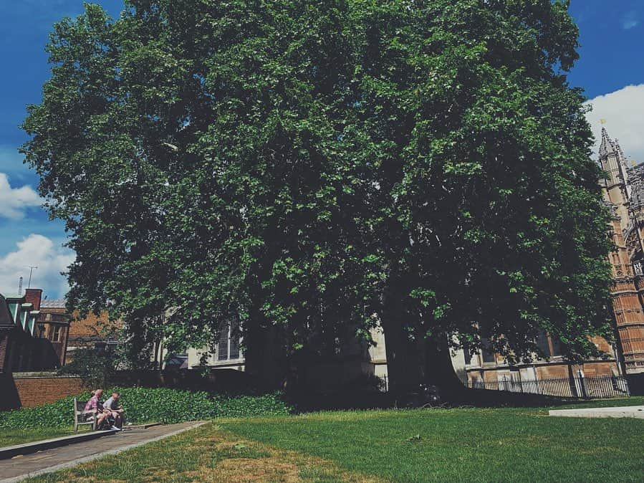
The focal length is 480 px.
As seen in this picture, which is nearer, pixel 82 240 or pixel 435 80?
pixel 435 80

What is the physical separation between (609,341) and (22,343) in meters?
39.3

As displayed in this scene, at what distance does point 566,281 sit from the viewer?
1927 cm

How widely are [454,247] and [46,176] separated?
20435 mm

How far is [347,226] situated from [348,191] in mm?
1981

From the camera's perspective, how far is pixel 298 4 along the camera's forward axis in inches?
840

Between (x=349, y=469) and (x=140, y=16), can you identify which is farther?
(x=140, y=16)

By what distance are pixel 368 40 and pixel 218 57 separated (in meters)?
6.43

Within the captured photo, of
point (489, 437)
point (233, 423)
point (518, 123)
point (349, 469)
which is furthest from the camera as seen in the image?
point (518, 123)

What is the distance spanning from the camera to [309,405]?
2189 centimetres

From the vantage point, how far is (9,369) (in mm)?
28859

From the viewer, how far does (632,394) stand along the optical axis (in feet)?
116

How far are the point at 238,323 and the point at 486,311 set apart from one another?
1058 cm

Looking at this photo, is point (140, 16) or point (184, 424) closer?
point (184, 424)

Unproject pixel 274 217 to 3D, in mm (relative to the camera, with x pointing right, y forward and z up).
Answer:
(-1807, 18438, 917)

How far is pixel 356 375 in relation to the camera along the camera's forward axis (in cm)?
3478

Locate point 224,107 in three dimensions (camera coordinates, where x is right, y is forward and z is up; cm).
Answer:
(-429, 2123, 591)

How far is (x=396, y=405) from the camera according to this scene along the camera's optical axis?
20891 millimetres

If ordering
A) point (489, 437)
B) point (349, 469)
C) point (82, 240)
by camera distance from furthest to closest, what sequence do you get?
point (82, 240)
point (489, 437)
point (349, 469)

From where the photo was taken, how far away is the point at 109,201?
21.0 m

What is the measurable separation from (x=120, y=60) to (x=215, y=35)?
483cm

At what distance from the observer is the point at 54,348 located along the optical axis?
50062 millimetres

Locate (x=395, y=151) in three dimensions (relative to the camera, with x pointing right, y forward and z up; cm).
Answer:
(304, 2005, 373)
